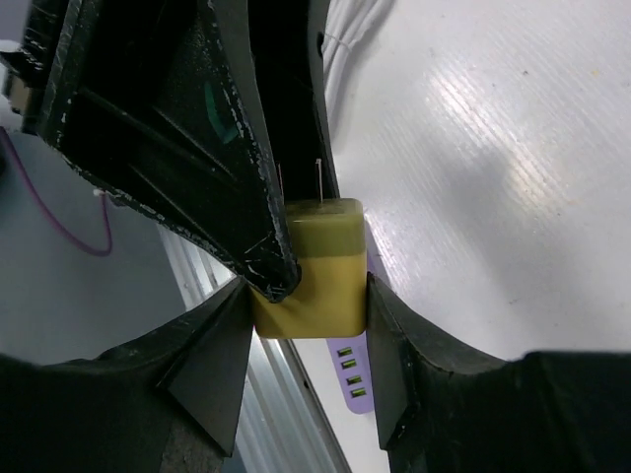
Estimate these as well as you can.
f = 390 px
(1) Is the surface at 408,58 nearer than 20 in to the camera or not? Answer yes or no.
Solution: Yes.
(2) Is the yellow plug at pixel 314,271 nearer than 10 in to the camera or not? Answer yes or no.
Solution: Yes.
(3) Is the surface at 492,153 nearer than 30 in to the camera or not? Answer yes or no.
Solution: Yes.
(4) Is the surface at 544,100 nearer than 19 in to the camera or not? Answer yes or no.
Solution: Yes.
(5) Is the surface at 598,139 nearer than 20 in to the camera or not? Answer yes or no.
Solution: Yes.
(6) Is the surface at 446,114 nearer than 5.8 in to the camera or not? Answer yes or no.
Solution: No.
